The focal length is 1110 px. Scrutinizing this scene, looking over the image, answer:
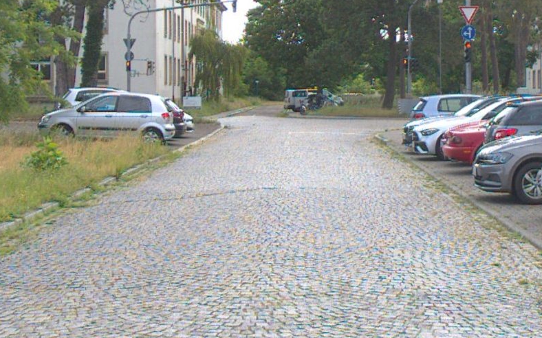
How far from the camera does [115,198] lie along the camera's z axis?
16985 mm

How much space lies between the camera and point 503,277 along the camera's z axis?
9576 mm

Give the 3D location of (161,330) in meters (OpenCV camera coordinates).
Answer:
(-0.71, 1.00, 7.35)

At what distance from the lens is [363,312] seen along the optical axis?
8086mm

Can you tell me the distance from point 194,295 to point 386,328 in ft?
5.88

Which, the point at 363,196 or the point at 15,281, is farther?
the point at 363,196

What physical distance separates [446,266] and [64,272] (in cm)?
341

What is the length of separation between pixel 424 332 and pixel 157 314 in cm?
190

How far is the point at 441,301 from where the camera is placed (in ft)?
27.9

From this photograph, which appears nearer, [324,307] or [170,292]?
[324,307]

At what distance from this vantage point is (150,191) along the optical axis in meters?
18.1

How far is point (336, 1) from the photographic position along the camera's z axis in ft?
244

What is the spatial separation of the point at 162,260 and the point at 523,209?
6.73 m

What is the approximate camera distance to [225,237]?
39.3 ft

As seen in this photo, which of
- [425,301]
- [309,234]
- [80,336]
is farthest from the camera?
[309,234]

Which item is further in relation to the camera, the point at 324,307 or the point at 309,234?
the point at 309,234

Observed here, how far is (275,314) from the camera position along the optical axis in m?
7.96

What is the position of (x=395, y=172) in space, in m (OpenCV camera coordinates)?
(2.47, 0.06, 22.05)

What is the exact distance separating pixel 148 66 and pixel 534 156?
55.9 m

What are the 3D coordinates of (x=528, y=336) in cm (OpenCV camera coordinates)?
(173, 107, 744)

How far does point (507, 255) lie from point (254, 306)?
3791 millimetres

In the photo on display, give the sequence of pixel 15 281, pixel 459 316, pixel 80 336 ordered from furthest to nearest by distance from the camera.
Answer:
pixel 15 281 → pixel 459 316 → pixel 80 336

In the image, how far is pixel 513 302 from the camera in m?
8.62
